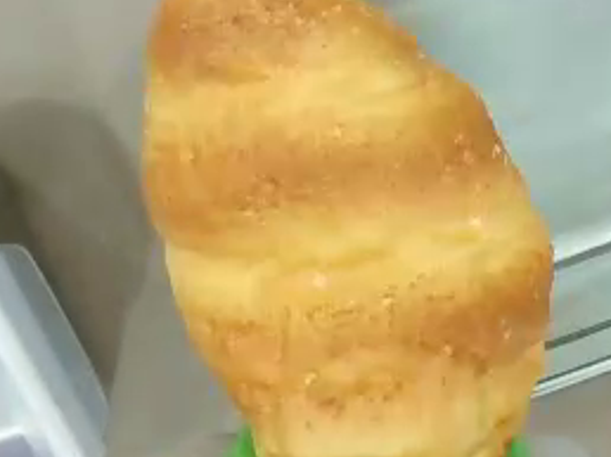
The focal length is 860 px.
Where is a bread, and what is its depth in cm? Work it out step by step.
Position in the image: (356, 235)
Edges: (203, 354), (538, 217)
Apparent size = √((538 - 203)² + (354 - 217)²) = 362 px
True size ≈ 4.6 cm
Distance from the camera = focal length · true size / apparent size = 860 · 4.6 / 362 = 10.9 cm
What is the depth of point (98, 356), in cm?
27.5
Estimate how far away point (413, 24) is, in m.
0.244
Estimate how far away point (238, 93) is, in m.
0.101
